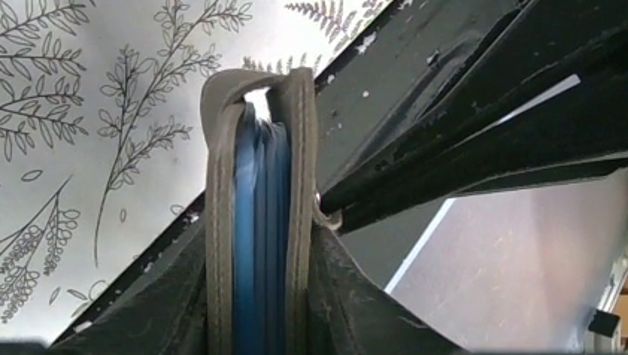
farthest of the spot at <619, 0> and the spot at <94, 109>: the spot at <94, 109>
extra camera distance the spot at <436, 288> compared to the spot at <337, 257>: 26.2 cm
more remote of the spot at <458, 211> and the spot at <169, 273>: the spot at <458, 211>
camera range to the spot at <63, 275>: 18.0 cm
